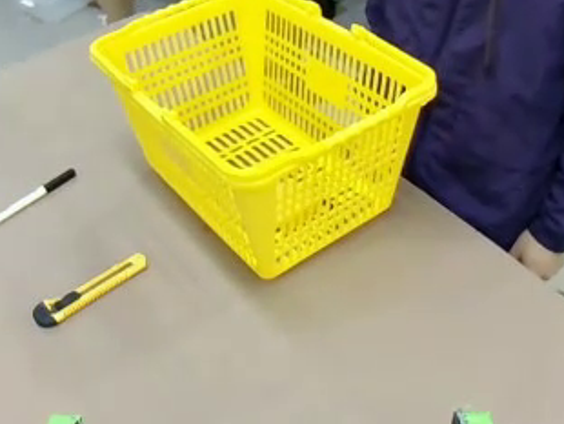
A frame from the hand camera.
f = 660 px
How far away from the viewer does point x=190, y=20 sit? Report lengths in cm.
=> ~82.0 centimetres.
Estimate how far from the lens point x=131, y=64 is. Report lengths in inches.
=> ~32.0 inches.
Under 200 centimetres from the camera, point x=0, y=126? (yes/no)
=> Yes.
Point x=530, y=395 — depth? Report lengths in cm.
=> ~59.6 centimetres.
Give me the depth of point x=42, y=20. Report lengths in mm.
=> ~3258 millimetres.
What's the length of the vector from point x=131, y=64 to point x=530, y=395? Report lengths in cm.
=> ~60.7 centimetres.
